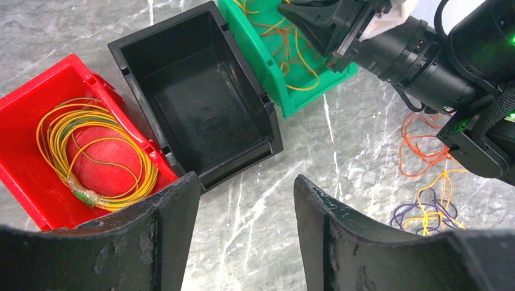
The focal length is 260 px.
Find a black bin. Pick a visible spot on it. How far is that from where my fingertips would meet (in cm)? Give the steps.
Where the fingertips would meet: pixel (246, 177), depth: about 14.9 cm
Black bin: pixel (206, 105), depth: about 34.4 cm
Forward = object depth - fingertip depth = 34.4 - 14.9 = 19.5 cm
Right of the fingertips: about -6.0 cm
Down from the fingertips: about -7.2 cm
Total distance = sqrt(forward^2 + right^2 + down^2) = sqrt(19.5^2 + (-6.0)^2 + (-7.2)^2) = 21.6 cm
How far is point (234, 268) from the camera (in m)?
0.33
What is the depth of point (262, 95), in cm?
27.3
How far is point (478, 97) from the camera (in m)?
0.22
